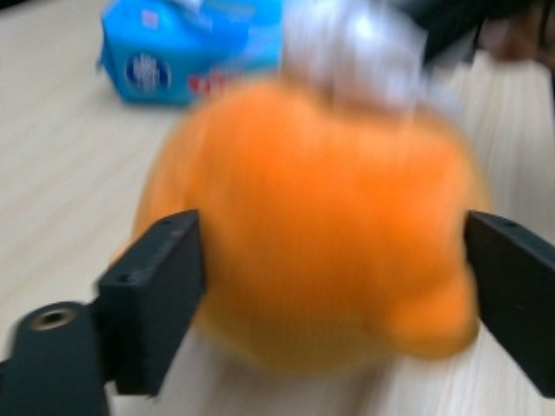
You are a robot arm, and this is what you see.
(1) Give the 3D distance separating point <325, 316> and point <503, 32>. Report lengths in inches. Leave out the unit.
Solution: 6.3
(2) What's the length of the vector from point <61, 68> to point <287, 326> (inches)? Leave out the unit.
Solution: 14.5
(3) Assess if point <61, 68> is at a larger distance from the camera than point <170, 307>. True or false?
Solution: true
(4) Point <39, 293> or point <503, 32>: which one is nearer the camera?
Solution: point <503, 32>
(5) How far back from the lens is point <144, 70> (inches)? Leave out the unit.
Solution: 11.2
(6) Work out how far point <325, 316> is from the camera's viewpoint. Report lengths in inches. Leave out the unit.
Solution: 3.6
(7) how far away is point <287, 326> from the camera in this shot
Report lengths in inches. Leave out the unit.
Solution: 3.8
